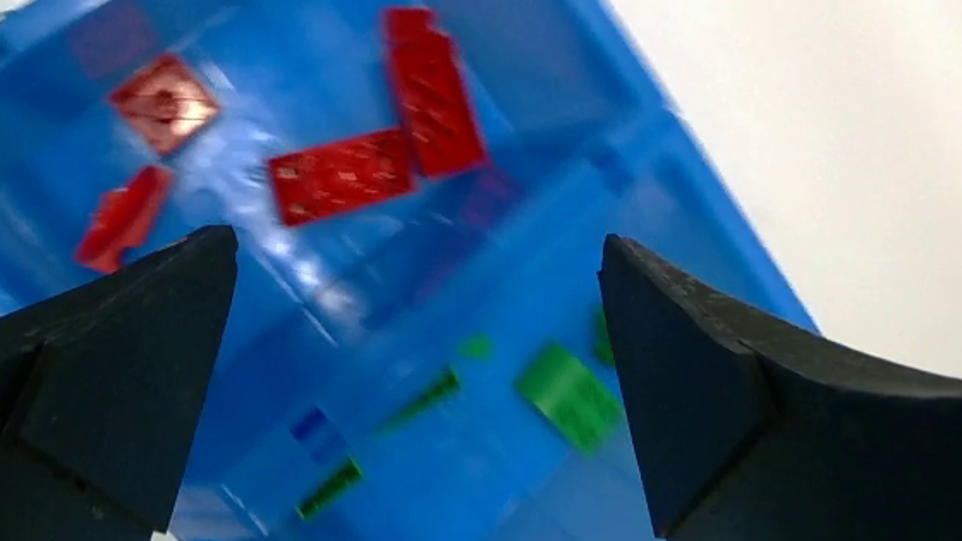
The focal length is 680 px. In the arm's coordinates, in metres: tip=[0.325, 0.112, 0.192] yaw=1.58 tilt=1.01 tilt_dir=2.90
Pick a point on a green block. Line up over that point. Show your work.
Green block: pixel (557, 383)
Going straight down, the gripper lands at: (290, 232)
Gap right in the picture ≈ 0.134 m
Gap up in the picture ≈ -0.076 m
Picture right, in the arm's axes = (cos(yaw), sin(yaw)) = (cos(1.58), sin(1.58)) = (-0.009, 1.000)
Picture up, in the arm's axes = (-sin(yaw), cos(yaw)) = (-1.000, -0.009)
Move = gap right × picture right + gap up × picture up = 0.134 × (-0.009, 1.000) + (-0.076) × (-1.000, -0.009) = (0.075, 0.135) m
New position = tip + move = (0.325, 0.112) + (0.075, 0.135) = (0.400, 0.247) m
Length of the move = √(0.075² + 0.135²) = 0.154 m
Lined up before the move (within 0.02 m)? 0.154 ≥ 0.02, so no
